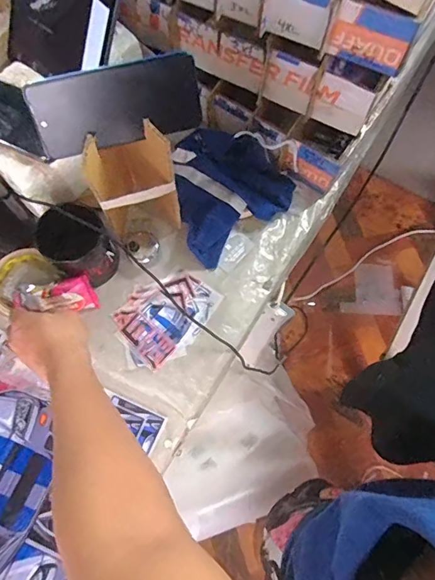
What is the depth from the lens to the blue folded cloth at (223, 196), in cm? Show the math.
Edges: (193, 255), (289, 177)
True size across the view: about 17.0 cm
Size in the image = sqrt((289 - 193)^2 + (255 - 177)^2) = 124 px
Focal length: about 450 px
Distance = focal length * true size / size in the image = 450 * 17.0 / 124 = 61.7 cm
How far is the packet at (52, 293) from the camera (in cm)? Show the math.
Edges: (13, 303), (95, 291)
True size across the view: about 10.7 cm
Size in the image = sqrt((95 - 13)^2 + (303 - 291)^2) = 83 px
Distance = focal length * true size / size in the image = 450 * 10.7 / 83 = 58.0 cm
